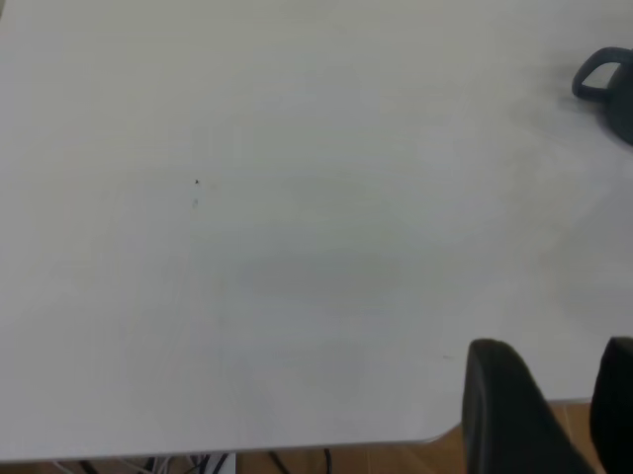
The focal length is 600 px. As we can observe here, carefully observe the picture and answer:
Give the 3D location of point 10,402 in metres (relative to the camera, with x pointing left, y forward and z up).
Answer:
(0.240, 0.469, -0.122)

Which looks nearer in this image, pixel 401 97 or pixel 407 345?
pixel 407 345

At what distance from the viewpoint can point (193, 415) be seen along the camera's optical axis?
462mm

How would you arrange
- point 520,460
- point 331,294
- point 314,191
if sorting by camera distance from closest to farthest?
1. point 520,460
2. point 331,294
3. point 314,191

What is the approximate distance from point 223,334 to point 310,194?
14.7 centimetres

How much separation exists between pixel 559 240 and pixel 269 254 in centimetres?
24.7

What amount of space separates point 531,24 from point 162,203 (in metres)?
0.409

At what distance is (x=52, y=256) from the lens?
519 mm

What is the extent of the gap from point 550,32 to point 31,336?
0.559m

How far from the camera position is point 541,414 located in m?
0.093

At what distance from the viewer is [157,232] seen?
1.731ft

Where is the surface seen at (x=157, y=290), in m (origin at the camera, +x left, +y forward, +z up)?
(0.137, 0.505, -0.039)

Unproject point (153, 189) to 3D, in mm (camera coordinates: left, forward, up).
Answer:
(152, 546, 50)

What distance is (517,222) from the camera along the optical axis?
527 millimetres

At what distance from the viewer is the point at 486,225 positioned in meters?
0.526

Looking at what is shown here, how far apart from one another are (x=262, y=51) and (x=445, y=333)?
13.14 inches

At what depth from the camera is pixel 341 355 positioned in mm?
479

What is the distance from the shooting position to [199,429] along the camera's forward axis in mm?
458

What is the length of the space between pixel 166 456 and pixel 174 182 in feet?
0.771

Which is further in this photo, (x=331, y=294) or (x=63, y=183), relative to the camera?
(x=63, y=183)

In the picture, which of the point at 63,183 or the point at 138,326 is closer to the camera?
the point at 138,326

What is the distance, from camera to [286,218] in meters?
0.532

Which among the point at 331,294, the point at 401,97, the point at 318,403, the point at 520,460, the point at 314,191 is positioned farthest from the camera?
the point at 401,97
